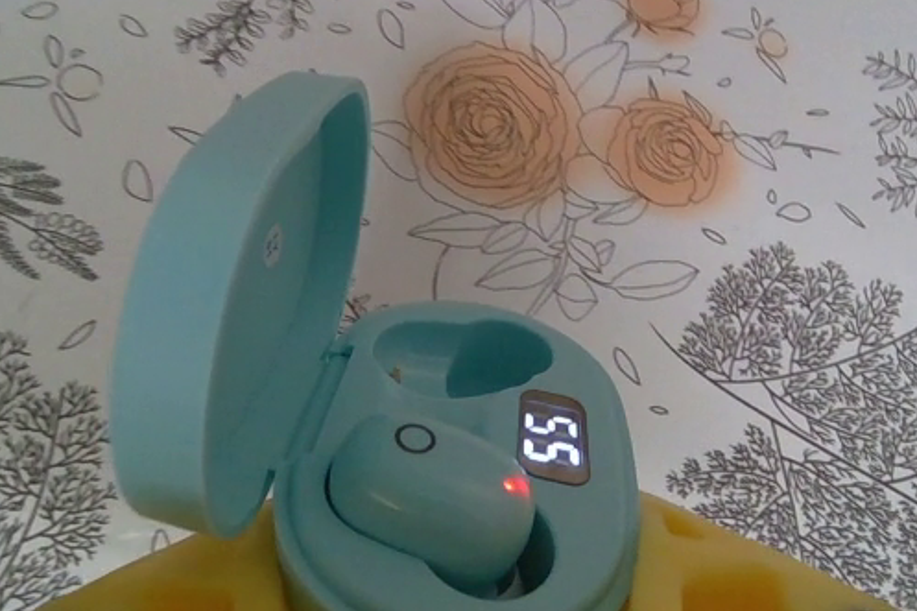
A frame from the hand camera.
If you widened the canvas to add room next to the lid on the side away from the seated earbud at (427,488), which edge would you extend, right or left? left
If this image were rotated a full 360 degrees, on which side of the display would the lid be, right or left? left
If you read the image row by row starting at the bottom edge, which of the seated earbud at (427,488) or the lid comes up first? the seated earbud
